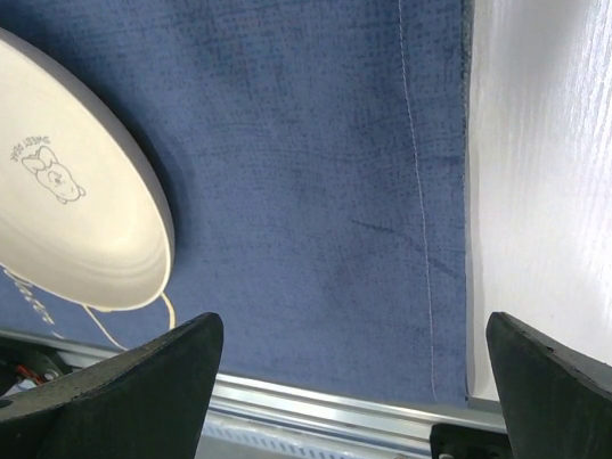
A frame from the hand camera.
Query: To set a cup down right next to the cream plate seen at (87, 232), which side of the image should it go on, left or right?
1: left
2: right
Result: 1
Query: Is the cream plate seen at (87, 232) most distant from the left or right edge of the photo?
1: right
2: left
Result: 1
